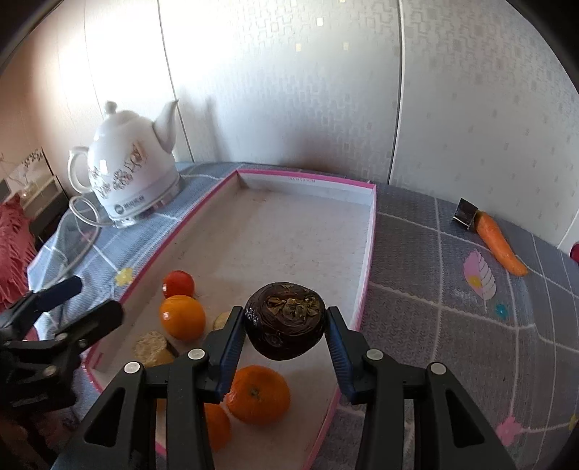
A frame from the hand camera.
**Question:** From where the camera stands, is the spot at (x=457, y=221) or the spot at (x=162, y=202) closer?
A) the spot at (x=457, y=221)
B) the spot at (x=162, y=202)
**Answer:** A

**Question:** Can you tell if the spot at (x=321, y=311) is closer to the camera than the spot at (x=423, y=302)?
A) No
B) Yes
**Answer:** B

**Question:** How far is the spot at (x=358, y=371) from me, looking through this camera?
A) 0.043 m
B) 0.067 m
C) 0.106 m
D) 0.167 m
**Answer:** B

**Question:** From the camera's point of view, is the spot at (x=207, y=280) more than 0.29 m away?
A) Yes
B) No
**Answer:** B

**Question:** how far away is the spot at (x=246, y=362) from the camera in this shot
A) 0.074 m
B) 0.144 m
**Answer:** B

**Question:** Can you estimate how far the spot at (x=423, y=302) is from the spot at (x=246, y=362)?
A) 0.079 m
B) 0.041 m
C) 0.021 m
D) 0.153 m
**Answer:** D

**Question:** need distance the spot at (x=207, y=280) to the spot at (x=162, y=202)
A) 0.090 m
B) 0.394 m
C) 0.188 m
D) 0.043 m
**Answer:** C

**Question:** How distant is the spot at (x=321, y=311) from the spot at (x=358, y=371)?
A) 0.024 m
B) 0.042 m
**Answer:** B

